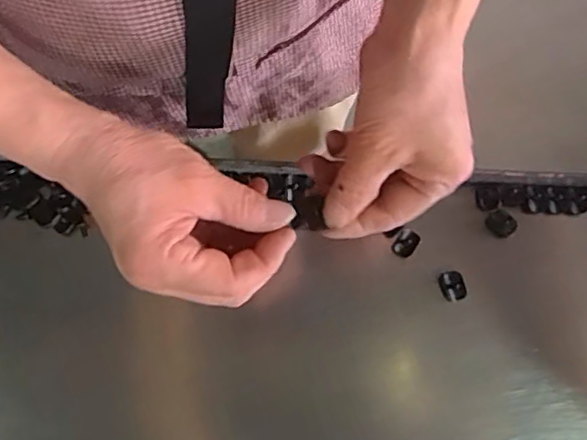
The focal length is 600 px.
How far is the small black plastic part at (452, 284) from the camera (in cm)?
40.9
